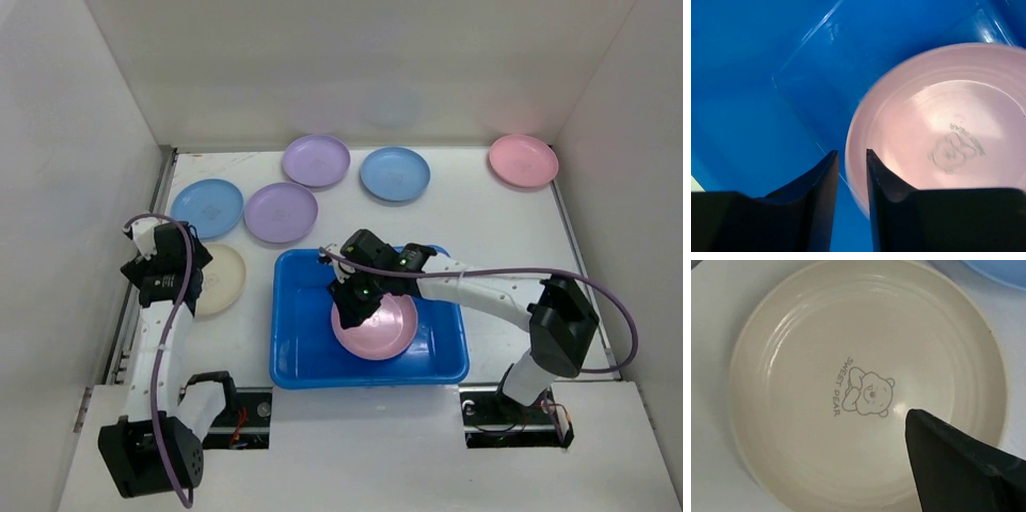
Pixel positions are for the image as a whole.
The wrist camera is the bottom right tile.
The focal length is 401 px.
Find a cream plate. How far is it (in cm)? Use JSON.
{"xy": [868, 327], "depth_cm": 30.4}
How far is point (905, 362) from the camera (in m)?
0.303
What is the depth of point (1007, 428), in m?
0.301
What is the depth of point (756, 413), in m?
0.298
